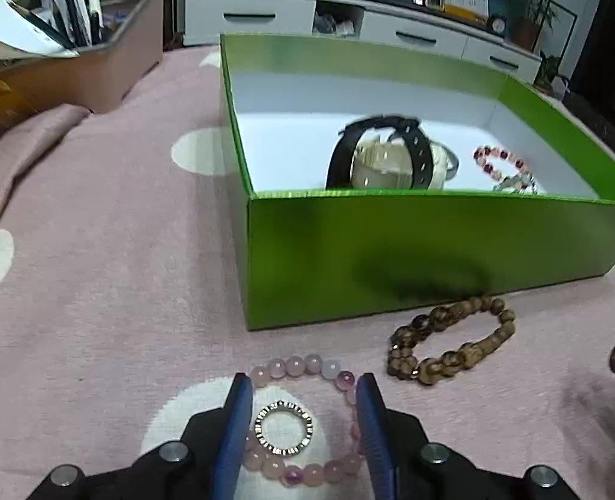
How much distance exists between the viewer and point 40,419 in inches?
4.43

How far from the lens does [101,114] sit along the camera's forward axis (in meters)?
0.29

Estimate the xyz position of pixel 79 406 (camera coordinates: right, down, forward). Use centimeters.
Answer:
(-9.4, 6.2, 12.1)

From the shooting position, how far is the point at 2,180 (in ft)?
0.64

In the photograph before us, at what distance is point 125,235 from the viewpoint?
0.19 meters

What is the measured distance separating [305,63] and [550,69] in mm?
2721

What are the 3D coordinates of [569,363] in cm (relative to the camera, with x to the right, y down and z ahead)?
(15.1, 6.0, 16.7)

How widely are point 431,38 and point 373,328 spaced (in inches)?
78.97

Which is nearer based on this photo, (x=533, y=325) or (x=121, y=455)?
(x=121, y=455)

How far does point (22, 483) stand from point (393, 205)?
17.8 cm

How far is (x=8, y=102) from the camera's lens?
0.734 feet

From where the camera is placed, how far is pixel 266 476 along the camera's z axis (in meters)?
0.12

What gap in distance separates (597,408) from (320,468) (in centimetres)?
16.2

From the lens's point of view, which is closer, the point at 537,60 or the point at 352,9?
the point at 352,9

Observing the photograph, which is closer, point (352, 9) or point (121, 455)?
point (121, 455)

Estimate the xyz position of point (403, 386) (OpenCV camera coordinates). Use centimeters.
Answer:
(4.2, 5.9, 15.0)

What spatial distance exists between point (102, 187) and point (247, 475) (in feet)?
0.64

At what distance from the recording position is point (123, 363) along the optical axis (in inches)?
5.45

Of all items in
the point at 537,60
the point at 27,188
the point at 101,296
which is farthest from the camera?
the point at 537,60

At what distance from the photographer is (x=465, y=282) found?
0.562 ft

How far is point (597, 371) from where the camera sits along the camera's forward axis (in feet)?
0.54

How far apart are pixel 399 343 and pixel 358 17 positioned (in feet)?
6.21

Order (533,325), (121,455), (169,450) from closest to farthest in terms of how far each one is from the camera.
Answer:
(169,450), (121,455), (533,325)
